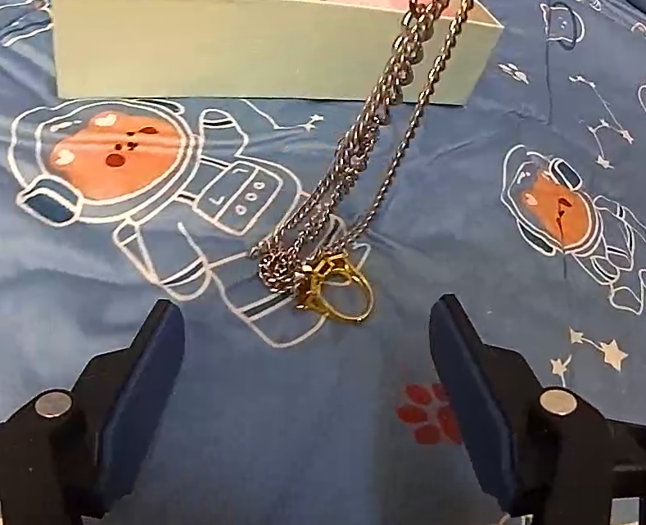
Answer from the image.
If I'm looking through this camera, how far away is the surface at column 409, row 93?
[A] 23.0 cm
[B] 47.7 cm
A
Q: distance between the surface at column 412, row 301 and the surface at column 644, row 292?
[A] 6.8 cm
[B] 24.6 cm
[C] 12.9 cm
C
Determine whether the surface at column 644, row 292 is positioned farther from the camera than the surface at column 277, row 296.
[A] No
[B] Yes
B
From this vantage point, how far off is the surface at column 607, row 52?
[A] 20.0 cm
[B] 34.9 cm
B
